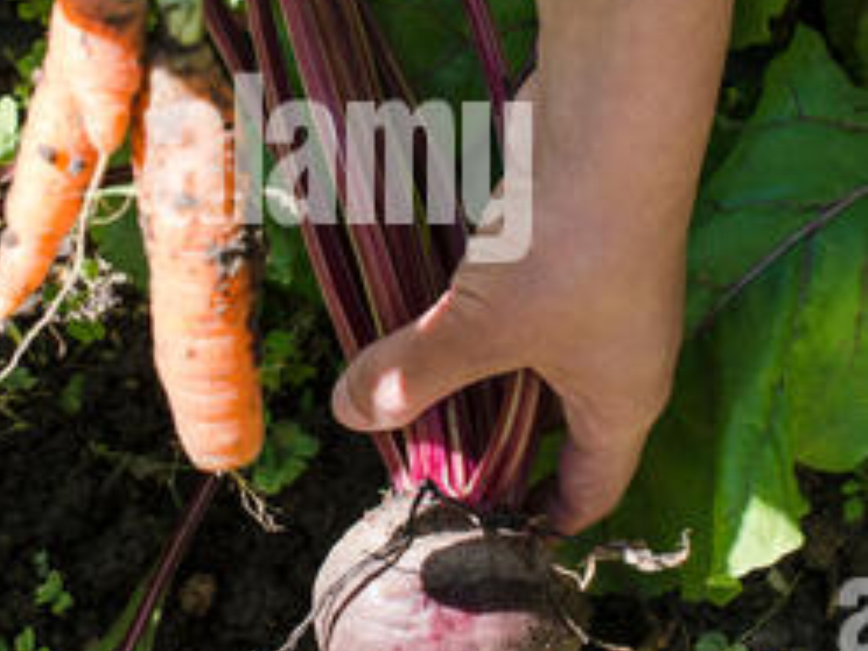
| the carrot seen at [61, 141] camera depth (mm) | 637 |
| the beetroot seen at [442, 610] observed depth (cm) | 68 |
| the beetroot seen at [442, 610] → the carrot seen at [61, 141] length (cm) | 18 |
